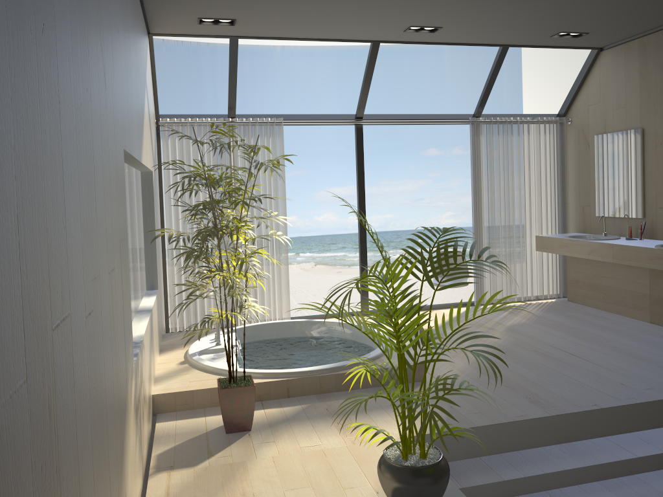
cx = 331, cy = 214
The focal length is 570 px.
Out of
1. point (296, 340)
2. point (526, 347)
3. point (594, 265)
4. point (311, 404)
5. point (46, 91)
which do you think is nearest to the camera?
point (46, 91)

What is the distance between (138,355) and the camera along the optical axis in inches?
109

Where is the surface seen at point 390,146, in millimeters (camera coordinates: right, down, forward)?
(1695, -1955, 16580)

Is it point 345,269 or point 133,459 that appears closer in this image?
point 133,459

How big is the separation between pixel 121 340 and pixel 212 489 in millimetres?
939

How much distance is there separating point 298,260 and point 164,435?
13.2m

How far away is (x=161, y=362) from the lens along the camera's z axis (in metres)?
4.22

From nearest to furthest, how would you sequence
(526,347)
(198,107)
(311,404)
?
(311,404)
(526,347)
(198,107)

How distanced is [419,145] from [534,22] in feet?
38.0

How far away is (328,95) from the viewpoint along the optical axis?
1640 centimetres

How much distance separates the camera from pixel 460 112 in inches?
649

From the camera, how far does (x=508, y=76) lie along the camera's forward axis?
16.3 m

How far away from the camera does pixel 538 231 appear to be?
6.56m

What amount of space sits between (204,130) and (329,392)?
9.68ft

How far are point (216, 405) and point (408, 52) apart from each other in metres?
14.4

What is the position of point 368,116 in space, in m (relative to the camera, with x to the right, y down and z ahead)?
(0.40, -1.05, 6.13)

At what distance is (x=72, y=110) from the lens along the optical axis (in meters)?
1.40

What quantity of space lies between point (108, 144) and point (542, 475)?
2661 millimetres

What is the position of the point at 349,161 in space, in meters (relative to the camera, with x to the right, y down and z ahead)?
(0.51, -1.52, 16.53)

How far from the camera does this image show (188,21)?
4614 millimetres

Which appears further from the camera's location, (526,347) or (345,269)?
(345,269)

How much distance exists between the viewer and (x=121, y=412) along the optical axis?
6.75ft
